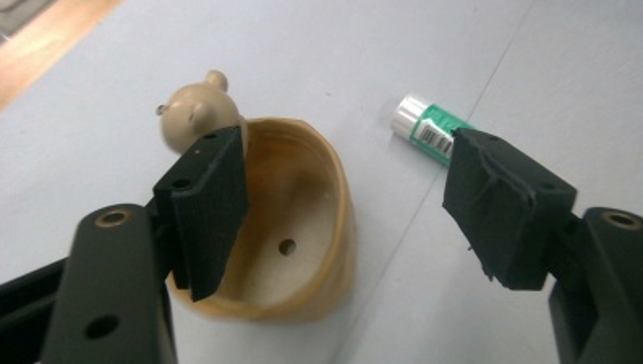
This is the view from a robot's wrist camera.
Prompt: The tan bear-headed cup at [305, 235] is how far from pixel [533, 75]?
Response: 17.9 cm

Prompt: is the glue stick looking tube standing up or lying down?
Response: it's lying on its side.

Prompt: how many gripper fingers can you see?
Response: there are two gripper fingers, one on each side.

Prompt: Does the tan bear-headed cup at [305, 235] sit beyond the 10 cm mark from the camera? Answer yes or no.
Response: yes

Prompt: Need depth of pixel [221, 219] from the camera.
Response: 9.1 cm

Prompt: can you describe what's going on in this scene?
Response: a black two-fingered gripper is open above a pale surface. a tan pot with a little animal head on its rim sits by the left finger, and a small green and white tube with a barcode is near the right one. there's a bit of wood-coloured surface in the top left corner.

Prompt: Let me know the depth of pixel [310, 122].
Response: 23.0 cm

